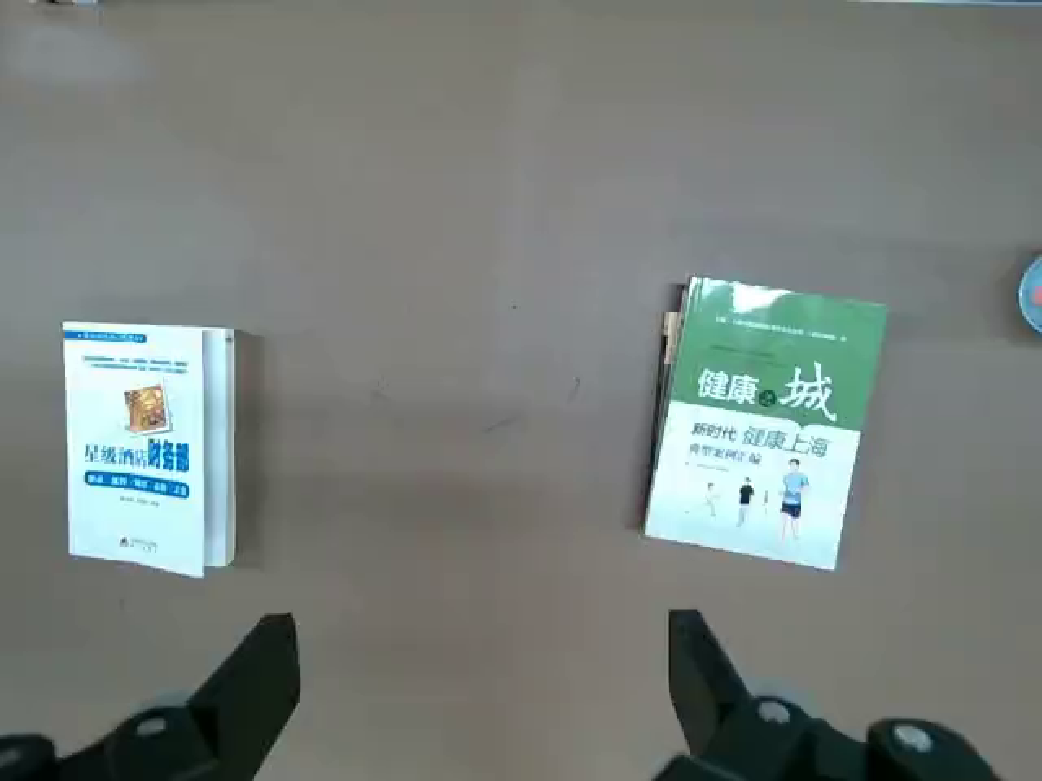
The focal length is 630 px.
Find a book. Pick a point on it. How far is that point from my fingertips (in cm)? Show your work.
Where the fingertips would meet: at (488, 613), depth ≈ 15.6 cm
Book: at (772, 375), depth ≈ 56.6 cm
Ahead = object depth - fingertip depth = 56.6 - 15.6 = 41.0 cm
Right of the fingertips ≈ 23.3 cm
Down from the fingertips ≈ -7.1 cm
Total distance = sqrt(ahead^2 + right^2 + down^2) = sqrt(41.0^2 + 23.3^2 + (-7.1)^2) = 47.7 cm
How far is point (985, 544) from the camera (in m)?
0.601
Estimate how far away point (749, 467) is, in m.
0.577
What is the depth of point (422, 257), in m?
0.611
